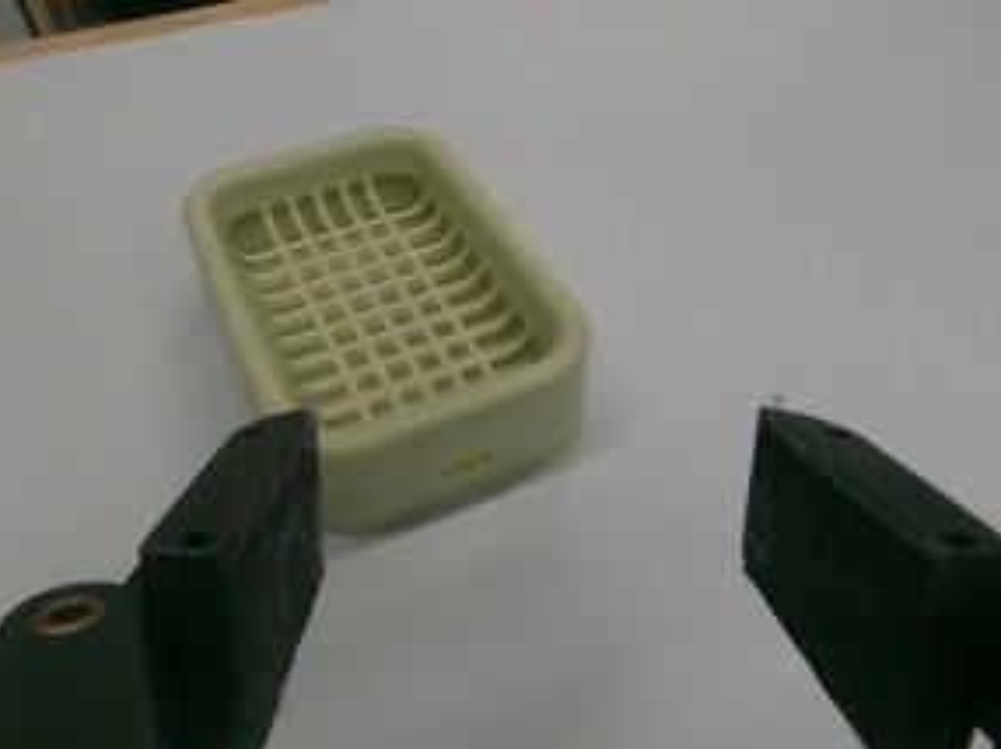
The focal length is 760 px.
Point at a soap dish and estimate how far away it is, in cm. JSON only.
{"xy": [407, 327], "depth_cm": 21.3}
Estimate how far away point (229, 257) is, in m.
0.215
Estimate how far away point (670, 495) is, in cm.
19.9
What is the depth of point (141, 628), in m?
0.065
